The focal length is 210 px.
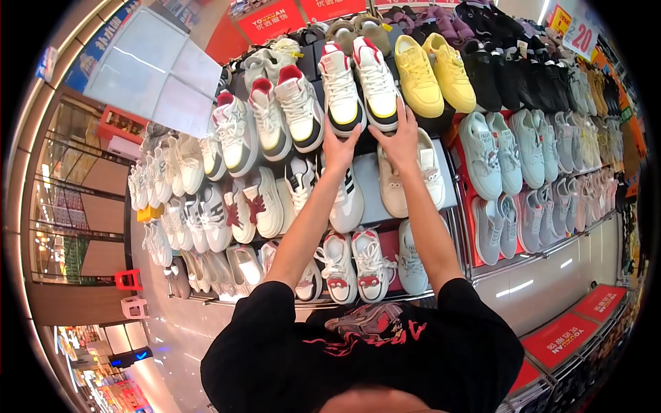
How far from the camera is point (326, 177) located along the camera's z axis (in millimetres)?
431

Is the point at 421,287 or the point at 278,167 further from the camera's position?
the point at 278,167

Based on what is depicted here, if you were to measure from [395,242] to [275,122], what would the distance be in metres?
0.51

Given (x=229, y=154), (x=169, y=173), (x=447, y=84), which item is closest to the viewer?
(x=447, y=84)

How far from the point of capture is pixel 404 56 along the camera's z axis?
0.41 meters

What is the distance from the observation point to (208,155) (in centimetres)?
55.6

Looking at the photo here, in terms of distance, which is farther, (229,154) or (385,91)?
(229,154)

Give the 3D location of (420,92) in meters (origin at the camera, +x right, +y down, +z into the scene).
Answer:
(0.213, -0.274, 0.424)

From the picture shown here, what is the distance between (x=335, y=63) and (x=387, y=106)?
0.16m

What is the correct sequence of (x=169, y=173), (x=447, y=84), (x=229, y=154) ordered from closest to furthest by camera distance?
(x=447, y=84) → (x=229, y=154) → (x=169, y=173)

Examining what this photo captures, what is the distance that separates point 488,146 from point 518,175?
0.489 feet

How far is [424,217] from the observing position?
15.75 inches

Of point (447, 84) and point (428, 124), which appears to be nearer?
point (447, 84)

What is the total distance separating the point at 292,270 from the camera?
0.40 m

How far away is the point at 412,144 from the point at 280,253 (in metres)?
0.36

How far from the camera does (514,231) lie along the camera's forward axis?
499mm

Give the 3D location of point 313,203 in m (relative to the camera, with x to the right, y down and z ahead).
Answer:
(-0.037, -0.005, 0.426)

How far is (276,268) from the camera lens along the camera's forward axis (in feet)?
1.28

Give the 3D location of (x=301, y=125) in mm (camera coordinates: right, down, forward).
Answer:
(-75, -201, 497)

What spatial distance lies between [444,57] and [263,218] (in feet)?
2.23

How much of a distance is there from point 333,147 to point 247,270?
559mm

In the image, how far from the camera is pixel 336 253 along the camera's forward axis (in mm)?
631

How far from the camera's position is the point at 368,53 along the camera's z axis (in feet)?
1.27
